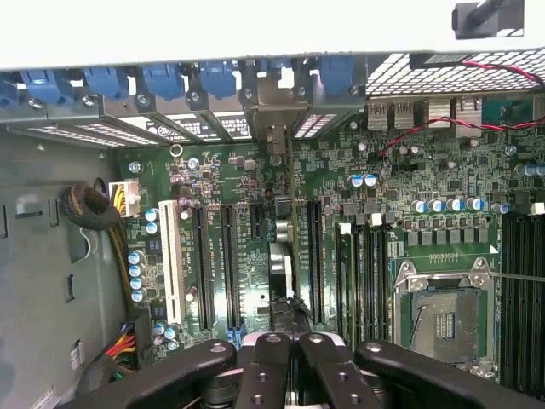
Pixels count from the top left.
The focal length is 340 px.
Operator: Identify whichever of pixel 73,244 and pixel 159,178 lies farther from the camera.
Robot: pixel 159,178
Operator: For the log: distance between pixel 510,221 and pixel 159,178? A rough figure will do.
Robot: 257 millimeters
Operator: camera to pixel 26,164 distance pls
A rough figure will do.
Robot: 154 millimeters
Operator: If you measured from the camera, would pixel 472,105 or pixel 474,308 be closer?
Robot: pixel 472,105
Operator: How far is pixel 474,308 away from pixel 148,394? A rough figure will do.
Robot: 249 millimeters
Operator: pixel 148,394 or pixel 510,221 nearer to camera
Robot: pixel 148,394
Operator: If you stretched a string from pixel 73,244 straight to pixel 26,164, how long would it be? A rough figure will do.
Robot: 54 millimeters
